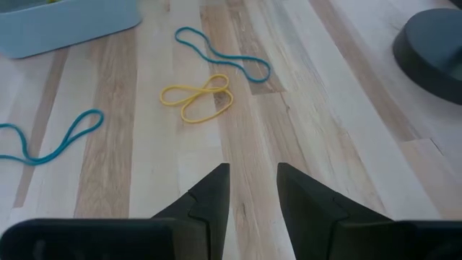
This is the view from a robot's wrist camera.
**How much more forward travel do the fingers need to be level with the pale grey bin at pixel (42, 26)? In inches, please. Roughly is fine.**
8

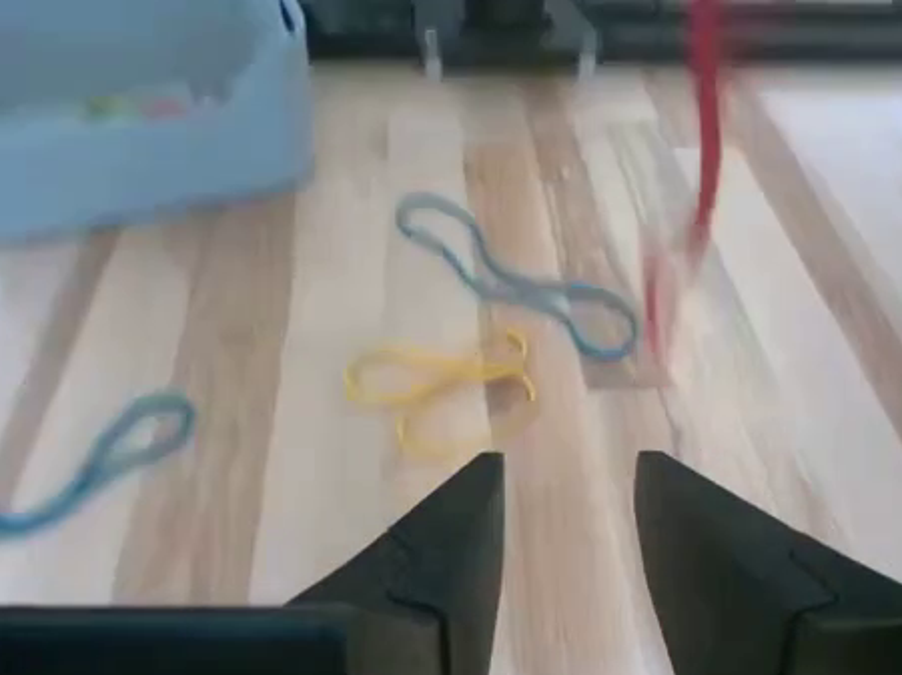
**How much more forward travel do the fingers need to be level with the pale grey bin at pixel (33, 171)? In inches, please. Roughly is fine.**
8

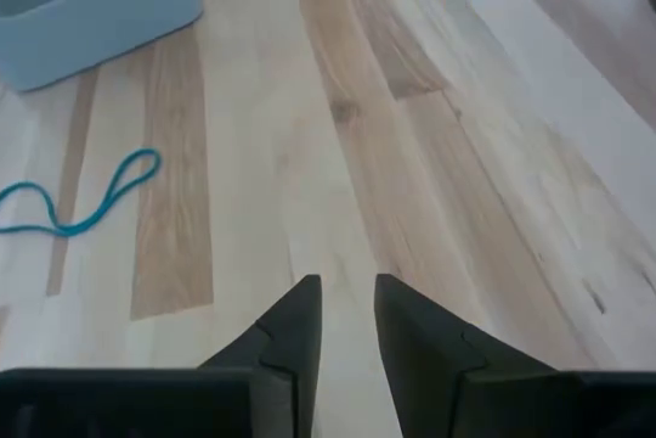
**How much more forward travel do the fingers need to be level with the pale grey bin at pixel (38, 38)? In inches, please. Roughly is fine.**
9

